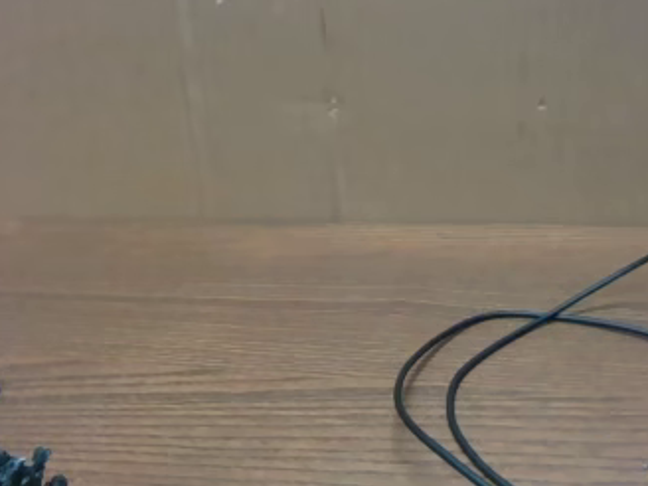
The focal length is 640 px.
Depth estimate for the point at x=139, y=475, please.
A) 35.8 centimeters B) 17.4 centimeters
A
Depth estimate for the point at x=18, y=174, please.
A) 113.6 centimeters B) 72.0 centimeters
B
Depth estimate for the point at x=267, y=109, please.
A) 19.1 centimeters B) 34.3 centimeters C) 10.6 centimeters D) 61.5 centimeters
D
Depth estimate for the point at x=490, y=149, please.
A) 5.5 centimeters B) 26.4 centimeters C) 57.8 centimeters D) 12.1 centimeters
C
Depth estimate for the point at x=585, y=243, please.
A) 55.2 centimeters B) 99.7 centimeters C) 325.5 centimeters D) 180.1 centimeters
A
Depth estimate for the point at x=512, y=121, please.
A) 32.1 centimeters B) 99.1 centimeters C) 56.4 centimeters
C
